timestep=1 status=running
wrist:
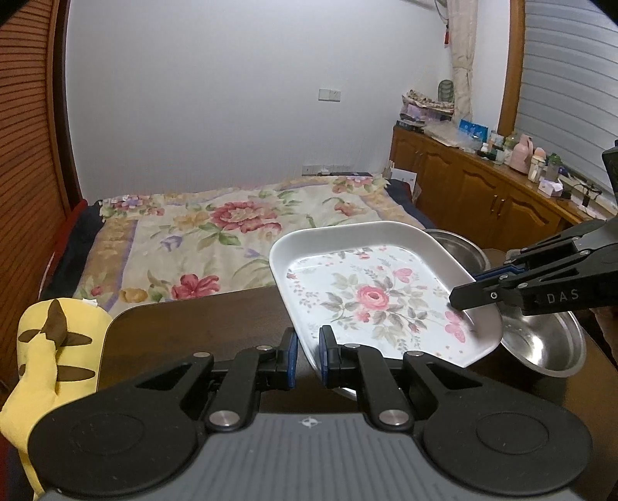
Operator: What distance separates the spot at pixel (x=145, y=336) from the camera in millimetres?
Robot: 287 mm.
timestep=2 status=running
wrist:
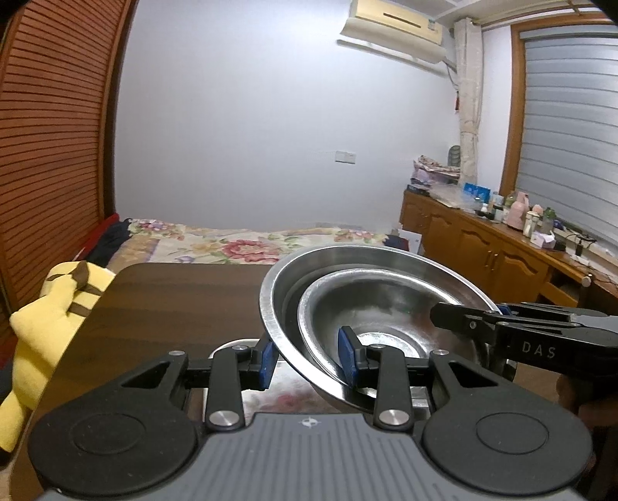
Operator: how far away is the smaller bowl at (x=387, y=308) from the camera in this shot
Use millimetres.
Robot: 223 mm.
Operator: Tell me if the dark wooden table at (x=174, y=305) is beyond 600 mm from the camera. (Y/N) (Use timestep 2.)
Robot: N.
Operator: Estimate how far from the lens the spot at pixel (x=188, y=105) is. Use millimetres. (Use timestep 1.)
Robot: 1567 mm.
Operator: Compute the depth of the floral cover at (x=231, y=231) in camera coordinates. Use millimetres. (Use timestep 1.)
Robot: 986 mm.
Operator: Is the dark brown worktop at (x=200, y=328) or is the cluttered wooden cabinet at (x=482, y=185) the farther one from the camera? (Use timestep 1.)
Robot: The cluttered wooden cabinet.
